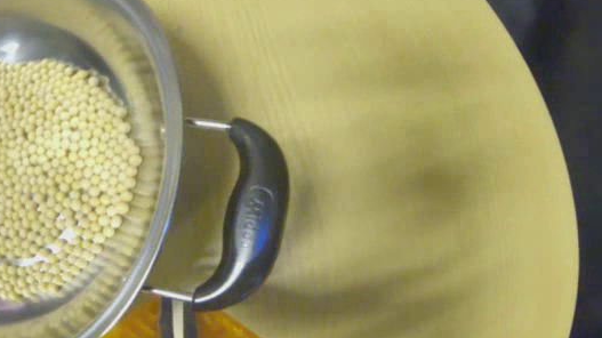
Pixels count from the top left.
Based on this photo, what's the distance between the wooden table at <408, 113> and the point at <281, 263>?
Options: 5.1 in | 3.1 in
5.1 in
Based on this photo, what's the distance between the point at <407, 65> and the point at <441, 101>?
Options: 0.5 in | 1.4 in | 0.8 in | 0.3 in
1.4 in
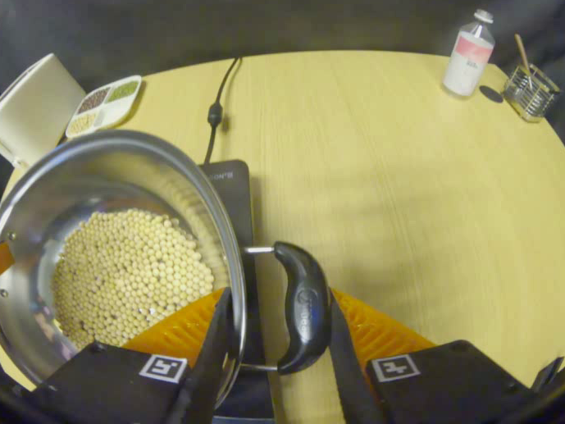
Based on this photo, what's the distance between the pot at <114, 165> and the point at <88, 278>?
Options: 9.9 in | 2.6 in | 5.1 in
5.1 in
Based on this photo, what's the distance between the point at <313, 86> and the point at <150, 59>?
Options: 7.6 in | 4.5 in | 12.9 in | 2.7 in
12.9 in
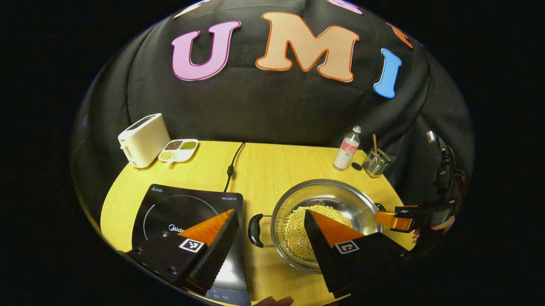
Based on this photo, what's the distance between the black induction cooktop at <182, 208> and the divided dish at <179, 149>?
Options: 13.3 in | 47.3 in | 7.0 in | 25.1 in
13.3 in
Based on this photo, what's the distance between the steel pot at <328, 194> and the point at <325, 75>?
Options: 11.2 in | 16.6 in | 7.5 in
16.6 in
